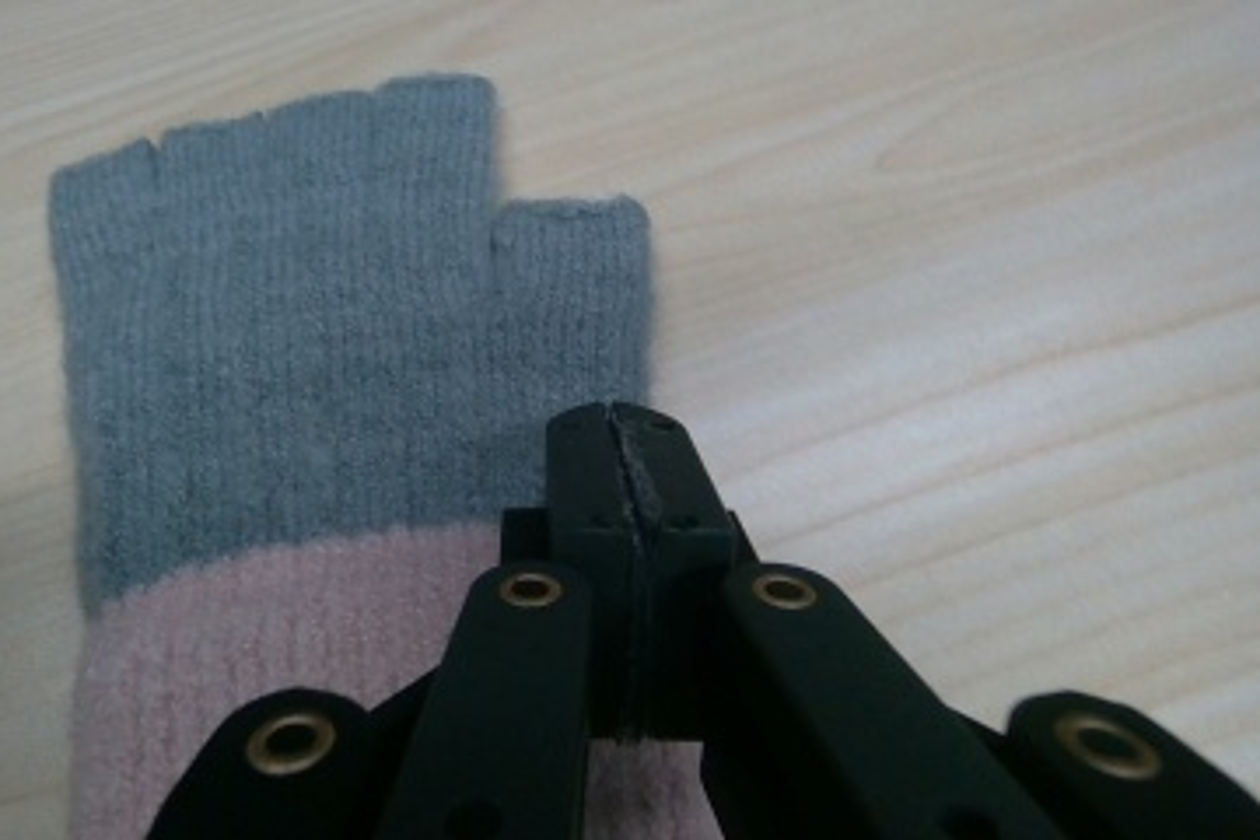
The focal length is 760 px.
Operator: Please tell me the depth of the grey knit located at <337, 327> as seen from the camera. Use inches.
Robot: About 5.4 in from the camera.
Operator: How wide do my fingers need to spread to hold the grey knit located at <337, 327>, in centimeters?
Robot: Somewhere near 10.9 cm.
